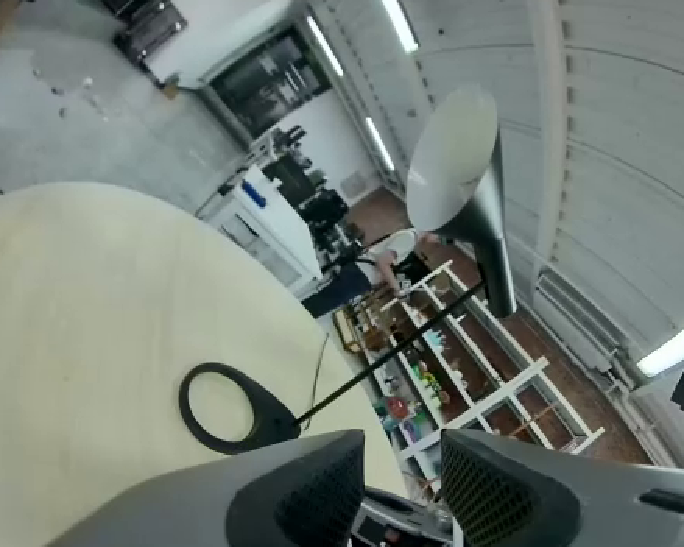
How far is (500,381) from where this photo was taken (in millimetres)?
1911

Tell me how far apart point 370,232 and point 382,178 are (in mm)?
1408

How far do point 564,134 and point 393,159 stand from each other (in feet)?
12.260

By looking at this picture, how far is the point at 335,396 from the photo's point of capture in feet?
1.088

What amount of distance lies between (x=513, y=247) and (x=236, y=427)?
360.2cm

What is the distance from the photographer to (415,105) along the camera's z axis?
2813mm

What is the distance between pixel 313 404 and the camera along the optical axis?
0.475 m

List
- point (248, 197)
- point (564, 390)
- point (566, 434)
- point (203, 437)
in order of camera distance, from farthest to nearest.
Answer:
1. point (564, 390)
2. point (566, 434)
3. point (248, 197)
4. point (203, 437)

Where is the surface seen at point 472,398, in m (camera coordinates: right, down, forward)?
(1.461, 1.415, 2.145)

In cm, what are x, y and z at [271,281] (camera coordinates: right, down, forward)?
(-21.9, 2.1, 74.9)

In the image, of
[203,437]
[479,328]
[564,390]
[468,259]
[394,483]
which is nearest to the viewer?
[203,437]

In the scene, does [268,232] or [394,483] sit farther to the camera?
[268,232]

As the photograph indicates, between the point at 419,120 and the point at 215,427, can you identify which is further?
the point at 419,120

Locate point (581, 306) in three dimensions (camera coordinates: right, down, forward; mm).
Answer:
(2475, 240, 1649)

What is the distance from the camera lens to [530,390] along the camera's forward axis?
202.5 cm

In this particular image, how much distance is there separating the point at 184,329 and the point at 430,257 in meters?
4.178

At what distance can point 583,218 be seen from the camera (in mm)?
1412

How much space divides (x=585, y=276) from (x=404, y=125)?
3.653 m

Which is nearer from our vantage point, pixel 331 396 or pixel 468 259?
pixel 331 396

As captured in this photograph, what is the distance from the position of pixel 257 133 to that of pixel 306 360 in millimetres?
6039

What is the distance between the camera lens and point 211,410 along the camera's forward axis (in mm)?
280

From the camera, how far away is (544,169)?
4.717 ft

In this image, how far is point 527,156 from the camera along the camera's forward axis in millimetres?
1745
